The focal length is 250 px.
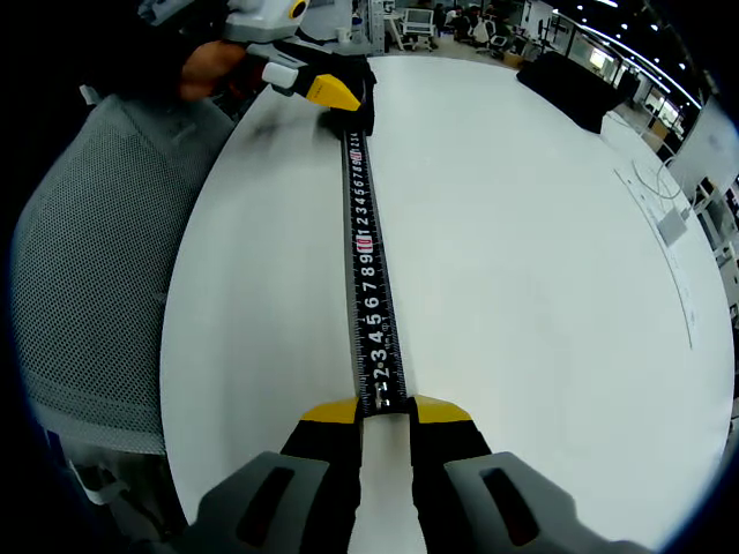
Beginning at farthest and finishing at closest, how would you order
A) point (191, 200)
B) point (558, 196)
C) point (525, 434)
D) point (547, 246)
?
point (191, 200)
point (558, 196)
point (547, 246)
point (525, 434)

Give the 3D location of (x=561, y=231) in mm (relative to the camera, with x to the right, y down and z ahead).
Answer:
(160, -46, 167)

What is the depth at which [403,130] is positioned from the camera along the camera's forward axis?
0.744 ft

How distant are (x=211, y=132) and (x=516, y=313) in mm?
419

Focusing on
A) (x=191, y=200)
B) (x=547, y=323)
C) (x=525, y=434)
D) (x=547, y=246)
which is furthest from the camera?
(x=191, y=200)

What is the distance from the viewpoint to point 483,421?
0.379ft

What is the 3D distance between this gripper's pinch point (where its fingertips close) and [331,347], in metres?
0.042

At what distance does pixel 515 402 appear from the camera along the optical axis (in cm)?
11.8

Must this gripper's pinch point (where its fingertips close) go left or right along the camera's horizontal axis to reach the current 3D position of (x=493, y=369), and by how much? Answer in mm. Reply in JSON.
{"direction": "right", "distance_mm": 64}

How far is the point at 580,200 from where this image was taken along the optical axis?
0.184 meters

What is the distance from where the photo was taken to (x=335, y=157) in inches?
8.28

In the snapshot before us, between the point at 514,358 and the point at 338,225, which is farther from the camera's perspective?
the point at 338,225

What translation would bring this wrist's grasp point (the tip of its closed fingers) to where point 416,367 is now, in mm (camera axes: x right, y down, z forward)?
(17, -14, 7)

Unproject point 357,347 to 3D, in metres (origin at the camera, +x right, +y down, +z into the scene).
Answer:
(-0.011, 0.035, 0.128)

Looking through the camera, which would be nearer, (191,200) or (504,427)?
(504,427)

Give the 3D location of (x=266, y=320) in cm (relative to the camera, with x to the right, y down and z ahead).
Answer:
(-7.3, 2.4, 14.7)

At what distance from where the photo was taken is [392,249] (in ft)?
0.538

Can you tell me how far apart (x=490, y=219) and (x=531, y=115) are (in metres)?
0.279

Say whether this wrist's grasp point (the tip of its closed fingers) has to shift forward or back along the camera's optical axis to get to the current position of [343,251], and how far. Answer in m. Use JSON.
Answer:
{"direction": "forward", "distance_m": 0.040}

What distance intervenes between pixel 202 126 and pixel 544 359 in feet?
1.495

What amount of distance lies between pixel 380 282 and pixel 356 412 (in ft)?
0.259

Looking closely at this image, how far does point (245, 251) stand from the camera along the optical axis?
6.71 inches

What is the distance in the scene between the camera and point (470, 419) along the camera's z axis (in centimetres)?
7.8

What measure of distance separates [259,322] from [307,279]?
0.044 meters

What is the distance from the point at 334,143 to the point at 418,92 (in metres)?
0.180

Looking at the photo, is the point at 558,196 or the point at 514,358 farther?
the point at 558,196

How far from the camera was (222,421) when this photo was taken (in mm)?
118
